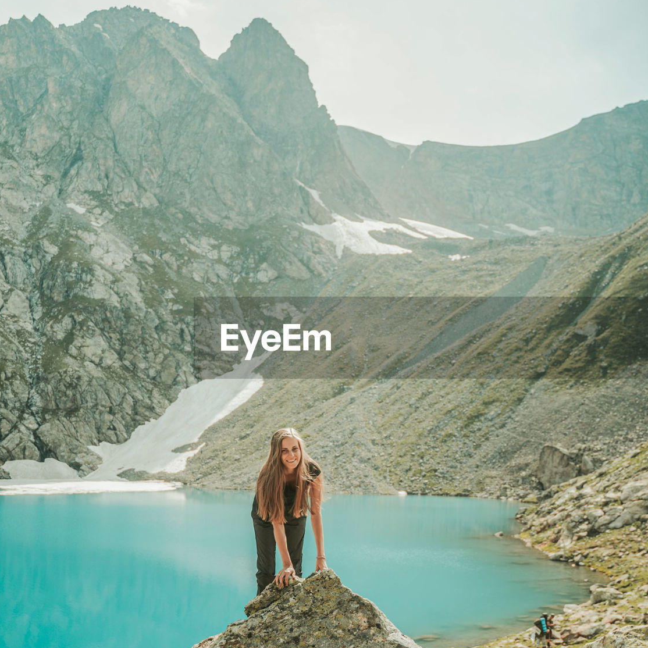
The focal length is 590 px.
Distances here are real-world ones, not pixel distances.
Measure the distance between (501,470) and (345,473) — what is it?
1892 cm

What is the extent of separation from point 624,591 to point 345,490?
48.9 metres

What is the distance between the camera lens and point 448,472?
69.1 metres

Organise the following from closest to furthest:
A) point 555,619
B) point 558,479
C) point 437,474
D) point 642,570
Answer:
point 555,619, point 642,570, point 558,479, point 437,474

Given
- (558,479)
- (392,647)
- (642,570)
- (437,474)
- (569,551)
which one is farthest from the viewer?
(437,474)

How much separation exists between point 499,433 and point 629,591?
47.0 m

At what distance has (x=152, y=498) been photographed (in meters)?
72.0

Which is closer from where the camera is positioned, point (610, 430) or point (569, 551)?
point (569, 551)

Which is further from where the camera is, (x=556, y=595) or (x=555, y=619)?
(x=556, y=595)

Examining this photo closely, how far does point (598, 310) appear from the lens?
257 feet

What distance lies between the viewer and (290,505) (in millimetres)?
6679

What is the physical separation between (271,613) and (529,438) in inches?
2596

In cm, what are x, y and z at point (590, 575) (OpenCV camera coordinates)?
(1349, 1276, 3010)

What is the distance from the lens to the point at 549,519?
42.0m

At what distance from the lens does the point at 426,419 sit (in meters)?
78.6

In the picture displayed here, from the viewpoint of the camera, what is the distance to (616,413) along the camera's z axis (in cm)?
6318

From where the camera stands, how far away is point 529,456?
65045mm

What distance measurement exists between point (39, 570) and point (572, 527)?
33.1 meters

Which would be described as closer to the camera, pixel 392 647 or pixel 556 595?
pixel 392 647

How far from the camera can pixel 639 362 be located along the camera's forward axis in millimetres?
67571

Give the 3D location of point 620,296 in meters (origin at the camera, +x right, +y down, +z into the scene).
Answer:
(38.47, -3.50, 78.11)

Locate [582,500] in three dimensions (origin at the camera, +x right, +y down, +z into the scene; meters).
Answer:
(17.01, 11.66, 39.26)

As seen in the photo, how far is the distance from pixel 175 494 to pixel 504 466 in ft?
133
